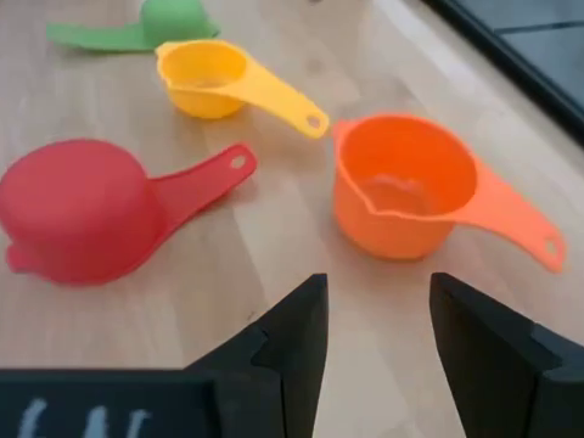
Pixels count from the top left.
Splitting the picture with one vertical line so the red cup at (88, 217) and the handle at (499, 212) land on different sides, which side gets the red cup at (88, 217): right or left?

left

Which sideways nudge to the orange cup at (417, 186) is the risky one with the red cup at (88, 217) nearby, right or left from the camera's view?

left

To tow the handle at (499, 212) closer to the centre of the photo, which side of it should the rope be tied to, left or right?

left

